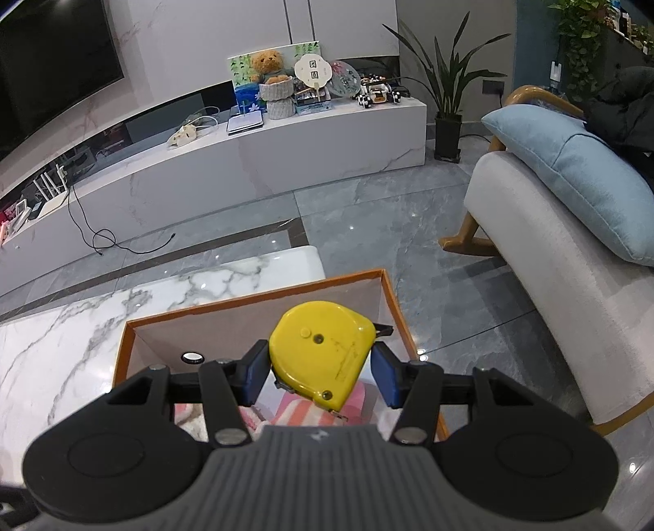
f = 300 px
**Question:** From where this photo was taken, how far away is the blue cushion at (572, 176)? Reply in plain English.
**Answer:** The camera is 32.7 centimetres from the blue cushion at (572, 176).

**Question:** Distance of the potted plant at (447, 102) from the lens? Reply in plain English.
**Answer:** Roughly 115.3 centimetres.

**Question:** What distance separates the white TV bench at (285, 155) from the camera? Reply in plain English.
**Answer:** The depth is 113.8 centimetres.

**Question:** Depth-wise, which is further back, the orange-edged box at (253, 300) or the teddy bear at (267, 65)? Reply in plain English.
**Answer:** The teddy bear is more distant.

**Question:** What's the depth to the marble table at (81, 347)? Reply in plain English.
**Answer:** Roughly 34.5 centimetres from the viewpoint.

**Question:** Let me know the depth of the yellow tape measure at (322, 351). Reply in plain English.
**Answer:** It's 12.1 centimetres away.

